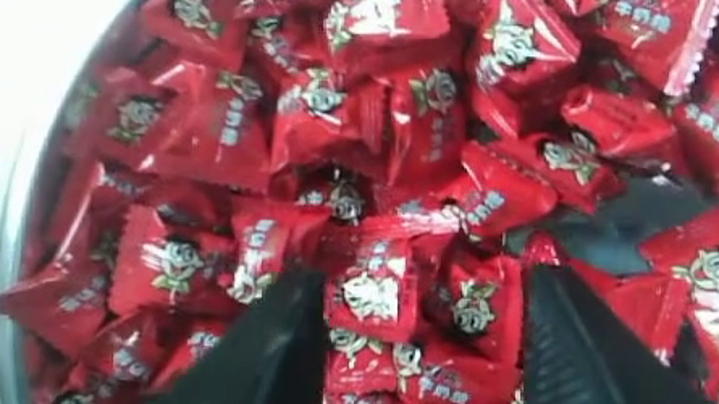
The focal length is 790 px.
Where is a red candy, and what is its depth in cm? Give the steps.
Position in the image: (656, 13)
Edges: (589, 20), (706, 40)
Apparent size = √((706 - 589)² + (40 - 20)²) = 119 px
Real size ≈ 2.9 cm
Depth = focal length × real size / apparent size = 790 × 2.9 / 119 = 19.3 cm
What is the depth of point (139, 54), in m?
0.240
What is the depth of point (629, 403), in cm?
7.9
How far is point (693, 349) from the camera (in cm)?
21.1
